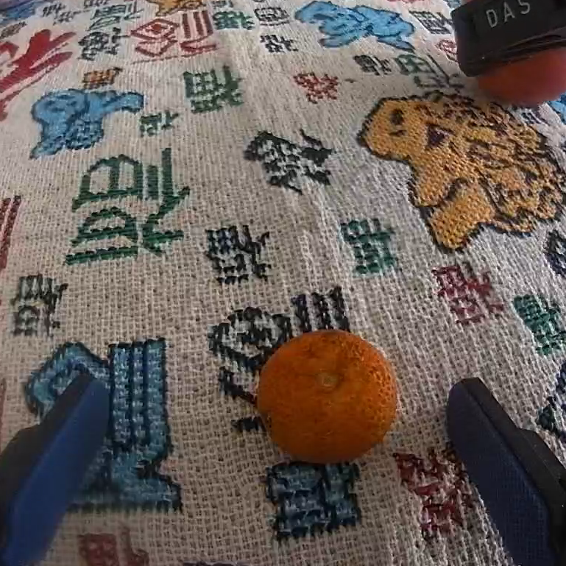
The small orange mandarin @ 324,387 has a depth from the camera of 0.09 m.
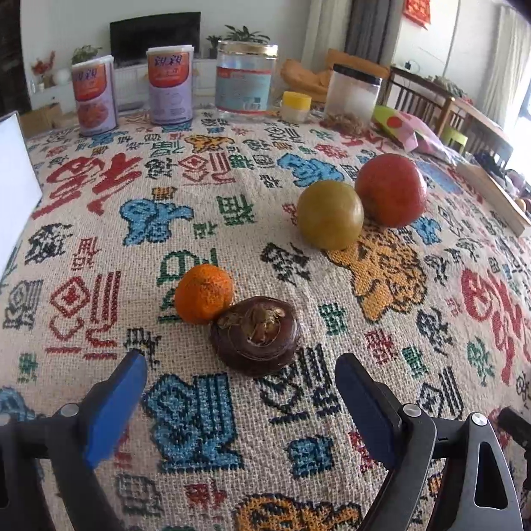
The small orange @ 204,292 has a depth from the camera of 0.12 m.
